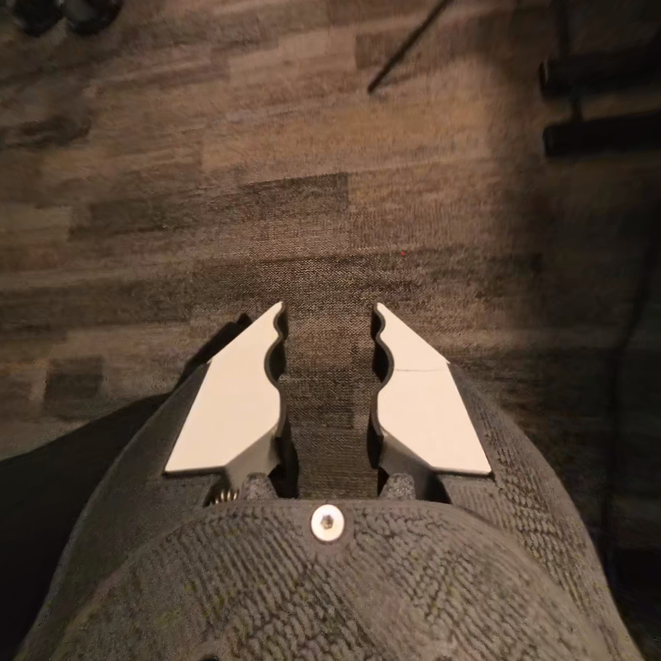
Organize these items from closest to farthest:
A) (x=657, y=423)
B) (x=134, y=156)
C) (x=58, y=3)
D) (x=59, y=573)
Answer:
(x=59, y=573), (x=657, y=423), (x=134, y=156), (x=58, y=3)

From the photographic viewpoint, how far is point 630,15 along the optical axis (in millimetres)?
804

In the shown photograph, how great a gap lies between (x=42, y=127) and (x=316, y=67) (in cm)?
110.0

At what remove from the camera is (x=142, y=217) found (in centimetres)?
95.2

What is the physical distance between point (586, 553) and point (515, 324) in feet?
2.620

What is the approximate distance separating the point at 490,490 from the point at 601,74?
127.1 cm

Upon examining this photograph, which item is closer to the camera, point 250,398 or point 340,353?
point 250,398

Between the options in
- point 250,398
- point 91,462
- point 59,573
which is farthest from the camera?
point 91,462

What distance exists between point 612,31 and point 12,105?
214.9 cm

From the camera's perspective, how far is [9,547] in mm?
143

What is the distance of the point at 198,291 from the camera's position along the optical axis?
2.870 ft

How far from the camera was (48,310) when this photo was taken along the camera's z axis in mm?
954

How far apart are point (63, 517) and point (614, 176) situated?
1.194 meters

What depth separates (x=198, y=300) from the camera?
0.871 meters

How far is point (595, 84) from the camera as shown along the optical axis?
78.4 cm

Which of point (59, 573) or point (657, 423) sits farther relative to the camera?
point (657, 423)

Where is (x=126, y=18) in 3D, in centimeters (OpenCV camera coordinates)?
(-82.1, -125.2, 111.4)

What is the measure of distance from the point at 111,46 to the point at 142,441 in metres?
1.753

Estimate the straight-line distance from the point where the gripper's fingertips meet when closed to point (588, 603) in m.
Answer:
0.130

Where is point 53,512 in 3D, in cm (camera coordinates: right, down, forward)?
(-15.8, 10.4, 15.9)

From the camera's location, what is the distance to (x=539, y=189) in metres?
0.762

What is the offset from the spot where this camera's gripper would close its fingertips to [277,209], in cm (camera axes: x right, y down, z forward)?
(-16.8, -36.8, 72.3)

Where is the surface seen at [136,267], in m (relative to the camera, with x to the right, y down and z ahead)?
(-0.647, -0.210, 0.925)

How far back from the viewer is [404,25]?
911 mm

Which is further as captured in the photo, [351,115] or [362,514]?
[351,115]

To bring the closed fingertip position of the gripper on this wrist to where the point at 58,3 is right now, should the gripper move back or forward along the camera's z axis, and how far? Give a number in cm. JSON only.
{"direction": "forward", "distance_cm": 101.0}

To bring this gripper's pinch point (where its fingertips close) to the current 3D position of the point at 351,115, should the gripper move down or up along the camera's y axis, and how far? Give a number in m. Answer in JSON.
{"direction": "up", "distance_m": 0.673}
